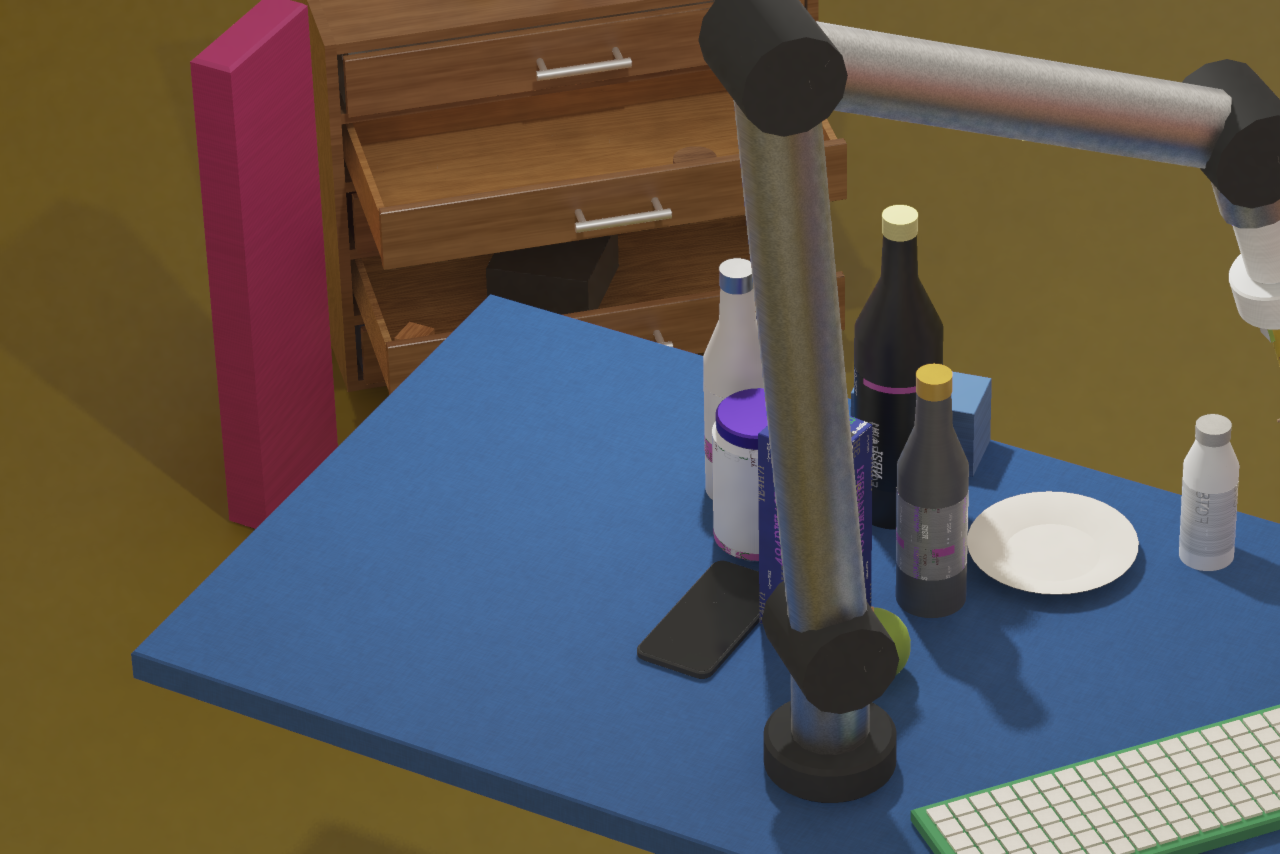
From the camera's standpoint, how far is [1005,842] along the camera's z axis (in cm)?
397.5

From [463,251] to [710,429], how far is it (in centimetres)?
114.9

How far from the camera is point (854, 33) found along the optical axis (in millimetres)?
3690

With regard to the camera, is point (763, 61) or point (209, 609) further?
point (209, 609)

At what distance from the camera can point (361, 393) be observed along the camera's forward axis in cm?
574.1

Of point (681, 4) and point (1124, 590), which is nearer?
point (1124, 590)

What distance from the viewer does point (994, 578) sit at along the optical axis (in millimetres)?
4259

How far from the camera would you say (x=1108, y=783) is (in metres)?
4.031

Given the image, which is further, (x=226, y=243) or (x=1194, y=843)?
(x=226, y=243)

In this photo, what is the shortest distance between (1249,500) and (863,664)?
164.0 centimetres

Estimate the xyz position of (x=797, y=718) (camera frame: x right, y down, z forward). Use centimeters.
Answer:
(12.7, 23.5, 403.8)

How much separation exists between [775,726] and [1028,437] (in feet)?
5.322

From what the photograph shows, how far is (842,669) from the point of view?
3.973 meters

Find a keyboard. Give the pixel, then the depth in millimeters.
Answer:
(1127,799), 4015 millimeters

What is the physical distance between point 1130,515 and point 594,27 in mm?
1373

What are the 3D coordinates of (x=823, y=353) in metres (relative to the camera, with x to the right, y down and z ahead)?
(0.139, -0.056, 3.807)

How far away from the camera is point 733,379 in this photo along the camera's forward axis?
4296 millimetres

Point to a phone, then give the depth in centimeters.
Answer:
(706, 622), 422.9 centimeters

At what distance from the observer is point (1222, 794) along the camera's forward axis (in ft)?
13.180
